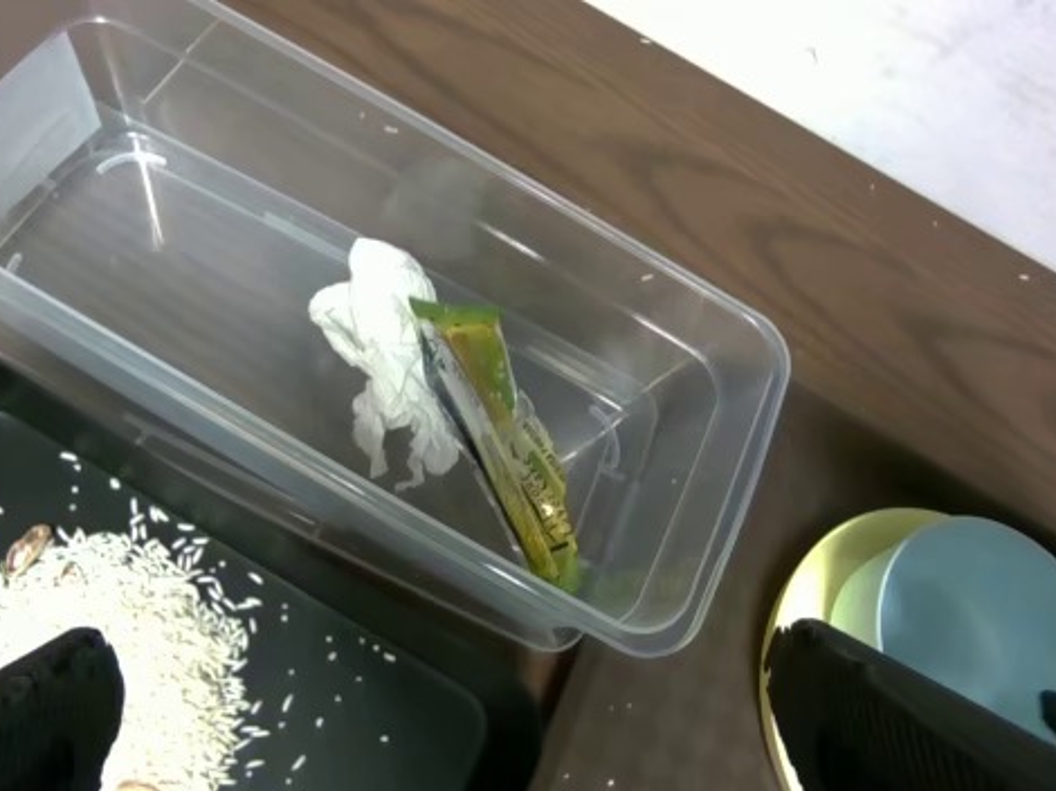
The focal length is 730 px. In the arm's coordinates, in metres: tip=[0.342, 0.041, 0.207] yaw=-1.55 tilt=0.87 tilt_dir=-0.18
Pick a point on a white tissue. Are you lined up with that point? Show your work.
White tissue: at (360, 313)
Going straight down, the gripper lands at: (309, 690)
Error right in the picture: about 0.007 m
Error up in the picture: about 0.150 m
Picture right, in the arm's axes = (cos(yaw), sin(yaw)) = (cos(-1.55), sin(-1.55)) = (0.021, -1.000)
Picture up, in the arm's axes = (-sin(yaw), cos(yaw)) = (1.000, 0.021)
Move = error right * picture right + error up * picture up = 0.007 * (0.021, -1.000) + 0.150 * (1.000, 0.021) = (0.150, -0.004) m
Goal = tip + move = (0.342, 0.041) + (0.150, -0.004) = (0.492, 0.037) m
Length of the move = sqrt(0.150^2 + (-0.004)^2) = 0.150 m
Lined up (within 0.02 m)? 0.150 >= 0.02, so no
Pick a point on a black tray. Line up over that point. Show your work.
Black tray: at (437, 699)
Going straight down, the gripper lands at: (309, 690)
Error right in the picture: about 0.051 m
Error up in the picture: about -0.003 m
Picture right, in the arm's axes = (cos(yaw), sin(yaw)) = (cos(-1.55), sin(-1.55)) = (0.021, -1.000)
Picture up, in the arm's axes = (-sin(yaw), cos(yaw)) = (1.000, 0.021)
Move = error right * picture right + error up * picture up = 0.051 * (0.021, -1.000) + (-0.003) * (1.000, 0.021) = (-0.002, -0.051) m
Goal = tip + move = (0.342, 0.041) + (-0.002, -0.051) = (0.340, -0.010) m
Length of the move = sqrt((-0.002)^2 + (-0.051)^2) = 0.051 m
Already lined up (within 0.02 m)? 0.051 >= 0.02, so no
